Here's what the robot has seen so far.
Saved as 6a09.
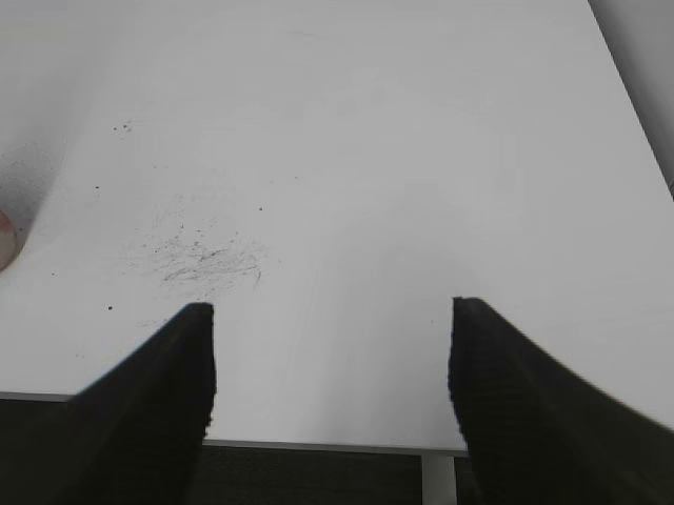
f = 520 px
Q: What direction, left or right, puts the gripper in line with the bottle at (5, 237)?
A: For alignment with the bottle at (5, 237), the direction of travel is left.
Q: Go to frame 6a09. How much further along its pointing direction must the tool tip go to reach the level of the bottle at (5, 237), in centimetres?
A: Along the gripper's pointing direction, the bottle at (5, 237) lies ahead of the fingertips by 26.2 cm.
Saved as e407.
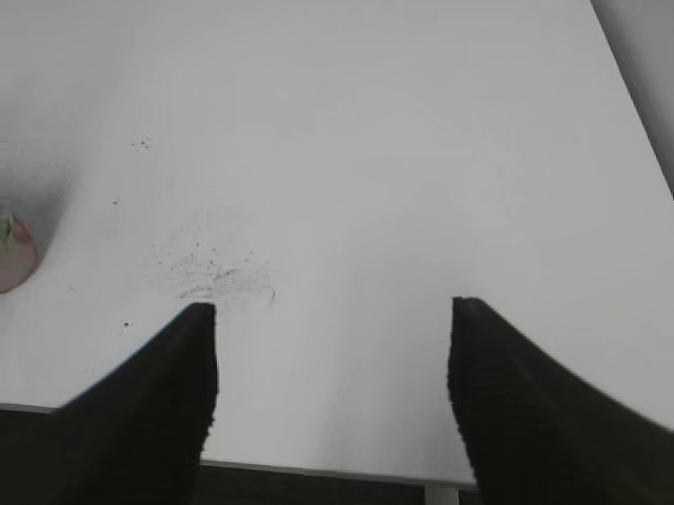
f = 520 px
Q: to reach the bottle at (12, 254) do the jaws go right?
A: Nope.
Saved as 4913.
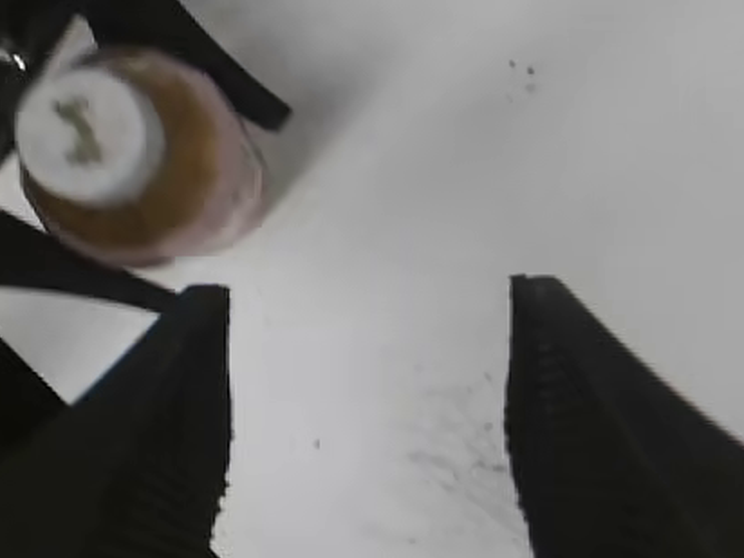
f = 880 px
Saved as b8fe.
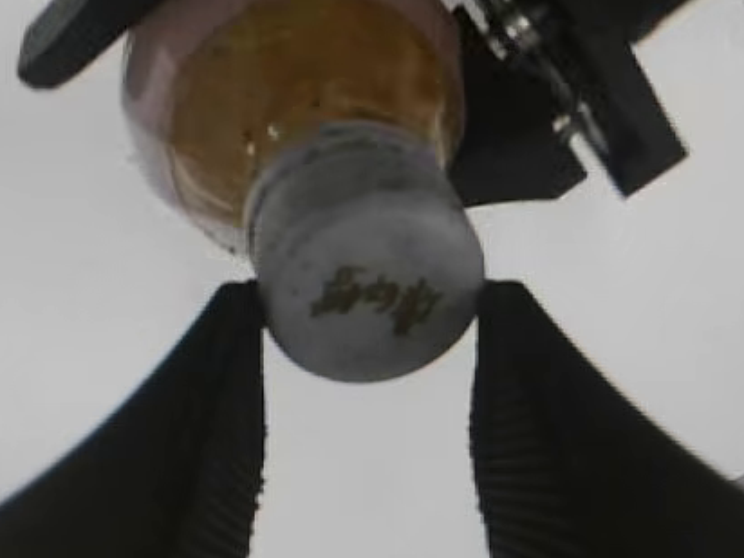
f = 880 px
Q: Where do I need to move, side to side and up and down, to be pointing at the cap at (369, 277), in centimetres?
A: The alignment correction needed for the cap at (369, 277) in the tool frame is 0.1 cm left and 1.7 cm up.
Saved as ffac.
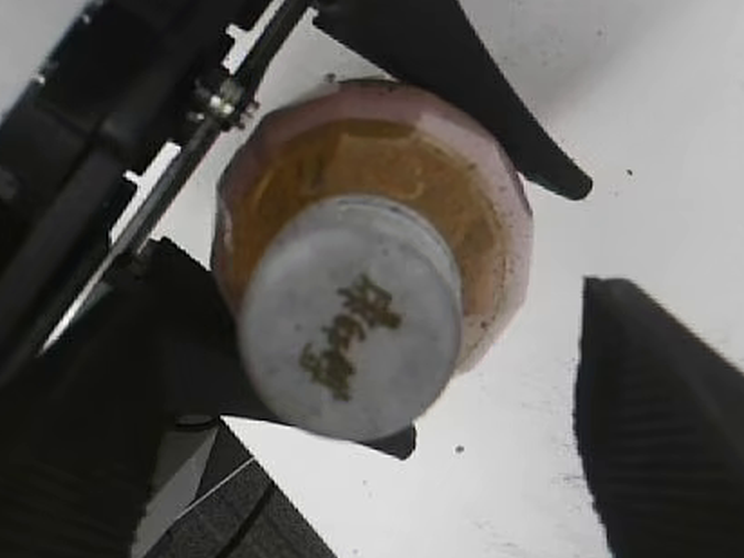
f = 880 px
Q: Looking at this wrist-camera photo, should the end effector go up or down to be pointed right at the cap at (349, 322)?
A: Pointing the TCP at the cap at (349, 322) means moving it in the image up.
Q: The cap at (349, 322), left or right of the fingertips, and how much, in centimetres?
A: In the left-right direction, the cap at (349, 322) is displaced from the claw by 0.3 cm left.
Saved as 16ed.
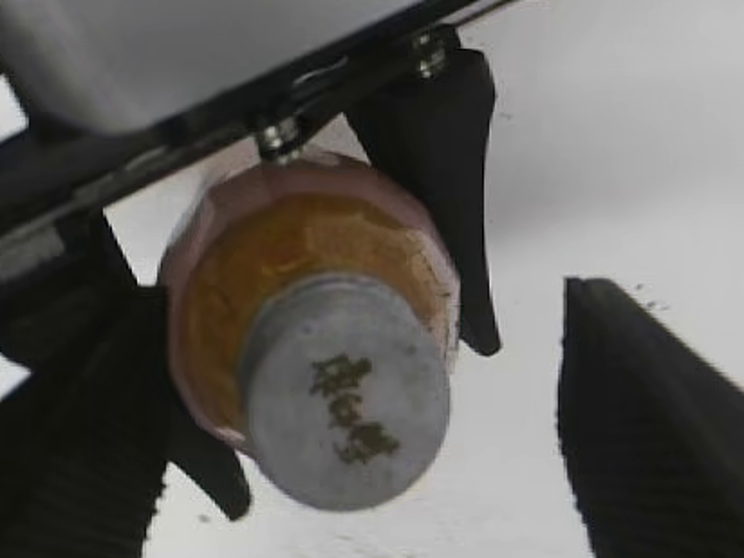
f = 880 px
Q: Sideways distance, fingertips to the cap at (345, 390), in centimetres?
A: Laterally, the cap at (345, 390) lies away from the gripper tips by 0.4 cm left.
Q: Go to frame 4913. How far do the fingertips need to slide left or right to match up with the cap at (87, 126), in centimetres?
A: The lateral offset of the cap at (87, 126) from the gripper fingertips is 7.0 cm left.
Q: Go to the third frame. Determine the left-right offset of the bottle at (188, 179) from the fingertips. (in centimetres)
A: For the fingers to line up with the bottle at (188, 179), the hand should shift 5.0 cm left.
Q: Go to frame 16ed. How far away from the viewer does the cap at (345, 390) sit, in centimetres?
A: The photo places the cap at (345, 390) at a depth of 11.7 cm.
